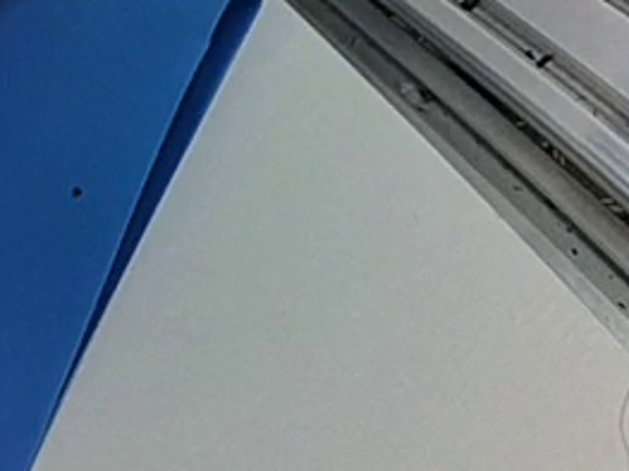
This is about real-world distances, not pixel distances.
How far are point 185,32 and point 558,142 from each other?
156mm

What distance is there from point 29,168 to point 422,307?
0.19m

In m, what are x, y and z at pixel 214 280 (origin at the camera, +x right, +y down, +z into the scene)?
(-0.034, 0.016, 0.276)

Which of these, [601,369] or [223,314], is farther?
[223,314]

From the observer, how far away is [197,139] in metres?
0.30

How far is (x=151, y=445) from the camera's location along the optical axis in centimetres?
26.6

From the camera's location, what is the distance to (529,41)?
0.23m

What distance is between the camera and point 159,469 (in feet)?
0.86

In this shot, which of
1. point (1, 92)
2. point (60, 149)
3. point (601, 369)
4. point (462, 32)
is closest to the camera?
point (601, 369)

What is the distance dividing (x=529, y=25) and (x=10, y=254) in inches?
8.86

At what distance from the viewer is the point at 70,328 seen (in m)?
0.30

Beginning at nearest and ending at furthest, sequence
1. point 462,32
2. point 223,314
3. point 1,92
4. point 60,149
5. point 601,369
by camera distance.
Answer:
point 601,369 < point 462,32 < point 223,314 < point 60,149 < point 1,92

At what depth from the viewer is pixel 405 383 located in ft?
0.76

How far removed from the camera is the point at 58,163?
1.071ft

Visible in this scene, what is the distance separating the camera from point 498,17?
0.801 feet

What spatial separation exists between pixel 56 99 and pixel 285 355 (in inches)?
6.53

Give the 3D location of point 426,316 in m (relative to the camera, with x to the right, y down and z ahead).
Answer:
(0.032, 0.024, 0.235)

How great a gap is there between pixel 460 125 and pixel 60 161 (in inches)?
6.72

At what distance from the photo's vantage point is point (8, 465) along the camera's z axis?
0.972ft

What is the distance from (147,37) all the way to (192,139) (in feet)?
0.17

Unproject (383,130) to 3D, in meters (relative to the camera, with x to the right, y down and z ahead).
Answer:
(0.022, -0.034, 0.262)

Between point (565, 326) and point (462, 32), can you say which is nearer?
point (565, 326)

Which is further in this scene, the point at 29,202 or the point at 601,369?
the point at 29,202
